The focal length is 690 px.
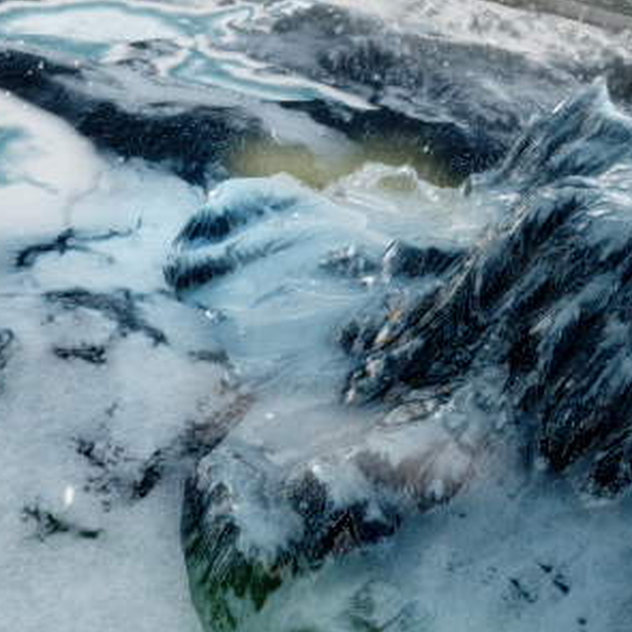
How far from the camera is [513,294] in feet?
17.9

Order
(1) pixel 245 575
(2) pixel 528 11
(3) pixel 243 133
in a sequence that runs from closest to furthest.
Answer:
(1) pixel 245 575, (3) pixel 243 133, (2) pixel 528 11

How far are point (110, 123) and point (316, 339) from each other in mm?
7222

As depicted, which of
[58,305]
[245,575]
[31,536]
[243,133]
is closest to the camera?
[245,575]

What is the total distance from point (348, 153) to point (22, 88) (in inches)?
249

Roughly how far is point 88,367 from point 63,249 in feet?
8.44

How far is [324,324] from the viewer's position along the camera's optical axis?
7.75 meters

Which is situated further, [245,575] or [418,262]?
[418,262]

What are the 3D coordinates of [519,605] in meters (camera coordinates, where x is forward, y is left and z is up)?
(4.44, -1.33, -1.86)

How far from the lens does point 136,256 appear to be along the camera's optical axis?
9.25 m

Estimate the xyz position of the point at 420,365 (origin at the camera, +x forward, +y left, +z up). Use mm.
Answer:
(6059, -944, -425)

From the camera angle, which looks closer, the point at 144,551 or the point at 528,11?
the point at 144,551

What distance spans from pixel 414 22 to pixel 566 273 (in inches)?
1012

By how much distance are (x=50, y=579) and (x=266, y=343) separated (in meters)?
3.24

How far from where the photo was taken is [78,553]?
560 centimetres

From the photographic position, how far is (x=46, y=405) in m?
6.61

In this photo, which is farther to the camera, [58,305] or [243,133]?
[243,133]

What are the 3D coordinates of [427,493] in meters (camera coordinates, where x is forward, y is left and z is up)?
(5.04, -0.83, -1.29)

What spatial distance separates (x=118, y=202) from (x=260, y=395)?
4.94 metres

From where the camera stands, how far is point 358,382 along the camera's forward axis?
6452 millimetres

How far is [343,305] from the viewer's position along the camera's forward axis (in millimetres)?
7907

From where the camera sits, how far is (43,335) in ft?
23.8

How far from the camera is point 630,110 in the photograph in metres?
21.8
